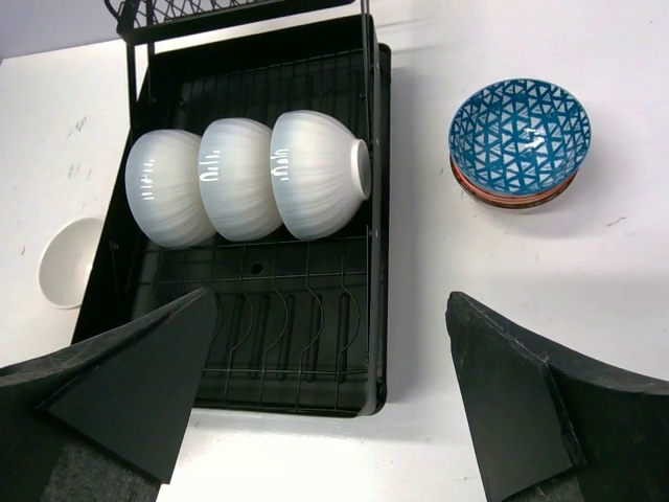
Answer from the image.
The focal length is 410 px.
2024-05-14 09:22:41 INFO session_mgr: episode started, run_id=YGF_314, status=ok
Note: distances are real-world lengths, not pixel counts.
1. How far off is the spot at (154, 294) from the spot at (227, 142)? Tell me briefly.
~220 millimeters
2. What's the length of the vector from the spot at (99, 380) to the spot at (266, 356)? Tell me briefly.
I'd say 343 millimeters.
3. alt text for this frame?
Bowls and a black dish rack
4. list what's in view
A black dish rack, three white bowls in it, a stack with a blue patterned bowl on top, a small white dish, and two dark gripper fingers on a white table.
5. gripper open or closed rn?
It's open, with a wide gap between the fingers.
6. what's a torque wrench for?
It tightens a bolt or nut to a set torque so it's not too loose or too tight.
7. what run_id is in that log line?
YGF_314
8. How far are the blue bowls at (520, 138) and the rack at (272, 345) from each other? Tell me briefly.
That's roughly 322 millimeters.
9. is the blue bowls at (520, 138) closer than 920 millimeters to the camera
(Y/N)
Y
